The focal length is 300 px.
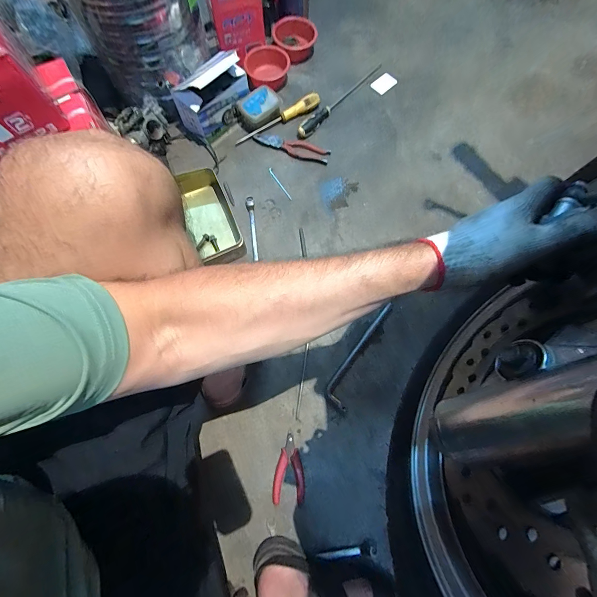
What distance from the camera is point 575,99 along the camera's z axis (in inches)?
34.35

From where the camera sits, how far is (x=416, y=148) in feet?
2.626

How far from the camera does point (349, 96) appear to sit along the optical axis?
2.784 ft

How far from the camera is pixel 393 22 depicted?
936mm

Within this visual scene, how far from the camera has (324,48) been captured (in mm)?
902

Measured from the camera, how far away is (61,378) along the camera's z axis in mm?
174

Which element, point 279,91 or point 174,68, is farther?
point 279,91

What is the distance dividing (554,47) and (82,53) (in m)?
1.364

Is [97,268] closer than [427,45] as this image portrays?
Yes

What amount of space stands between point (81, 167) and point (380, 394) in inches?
23.00

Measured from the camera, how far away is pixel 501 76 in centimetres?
89.9

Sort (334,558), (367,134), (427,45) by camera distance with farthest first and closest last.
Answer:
(427,45)
(367,134)
(334,558)

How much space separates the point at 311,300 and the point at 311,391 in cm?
41.8

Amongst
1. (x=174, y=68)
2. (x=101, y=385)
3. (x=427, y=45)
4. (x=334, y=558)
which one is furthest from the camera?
(x=427, y=45)

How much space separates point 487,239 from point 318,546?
580 mm

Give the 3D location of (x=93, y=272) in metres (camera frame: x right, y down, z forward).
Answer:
(-0.149, -0.019, 0.219)

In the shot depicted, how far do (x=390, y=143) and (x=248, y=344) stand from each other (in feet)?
2.530

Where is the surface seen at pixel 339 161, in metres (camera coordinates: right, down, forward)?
(0.105, -0.350, 0.773)

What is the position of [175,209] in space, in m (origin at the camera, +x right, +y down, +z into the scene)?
(-0.112, -0.081, 0.276)

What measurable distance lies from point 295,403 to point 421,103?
0.870 metres

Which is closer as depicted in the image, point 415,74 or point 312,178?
point 312,178

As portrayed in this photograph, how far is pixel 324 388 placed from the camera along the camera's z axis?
2.032 feet

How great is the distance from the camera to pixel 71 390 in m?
0.182
